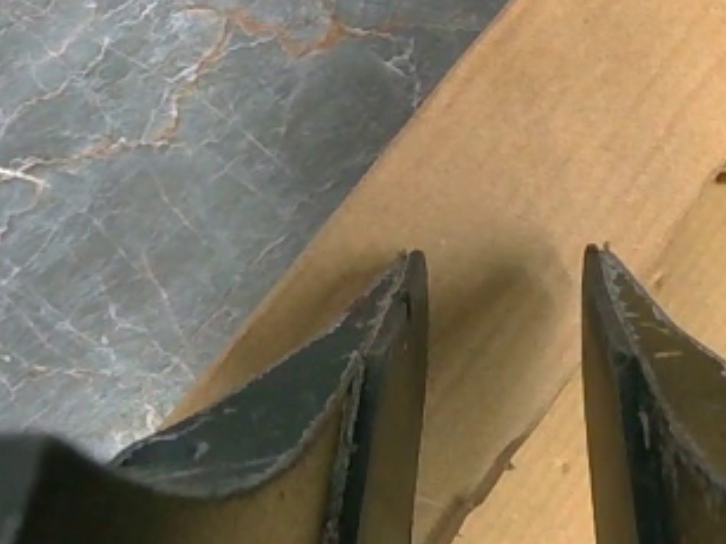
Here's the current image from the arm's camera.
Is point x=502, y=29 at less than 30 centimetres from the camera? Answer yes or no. yes
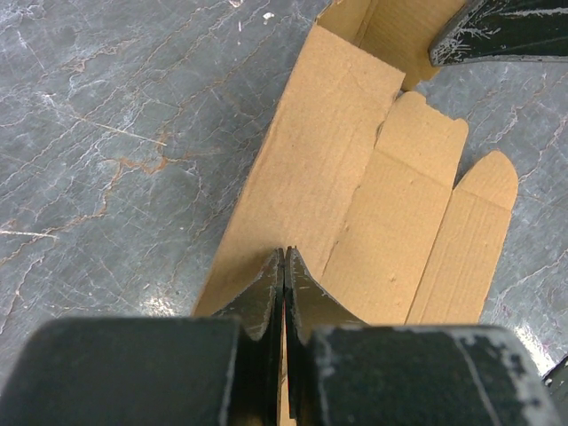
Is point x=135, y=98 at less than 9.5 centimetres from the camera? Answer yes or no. no
